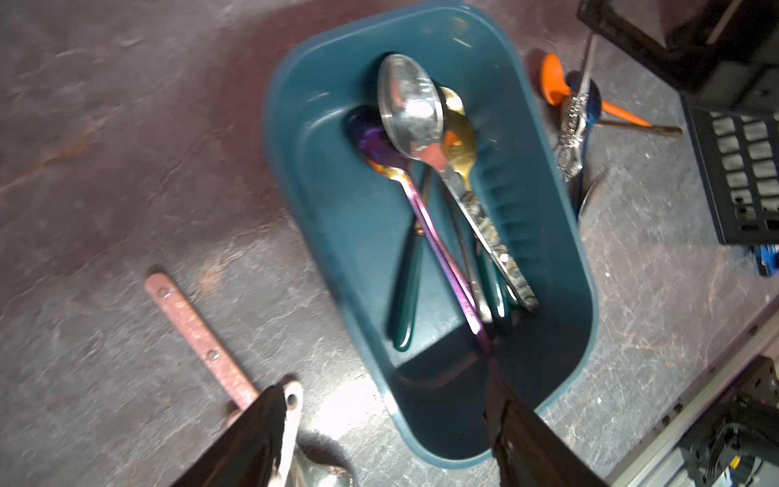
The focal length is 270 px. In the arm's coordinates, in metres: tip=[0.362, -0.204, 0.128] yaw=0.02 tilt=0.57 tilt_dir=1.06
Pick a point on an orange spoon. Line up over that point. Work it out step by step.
Orange spoon: pixel (556, 90)
Where the gripper would land: (339, 316)
Error right in the picture ≈ 0.199 m
Error up in the picture ≈ 0.182 m
Picture right, in the arm's axes = (cos(yaw), sin(yaw)) = (cos(0.02), sin(0.02)) = (1.000, 0.020)
Picture up, in the arm's axes = (-sin(yaw), cos(yaw)) = (-0.020, 1.000)
Move = error right × picture right + error up × picture up = 0.199 × (1.000, 0.020) + 0.182 × (-0.020, 1.000) = (0.195, 0.186) m
Target = tip + move = (0.362, -0.204) + (0.195, 0.186) = (0.557, -0.018) m
Distance to move = √(0.195² + 0.186²) = 0.269 m
Lined up to begin with (within 0.02 m)? 0.269 ≥ 0.02, so no
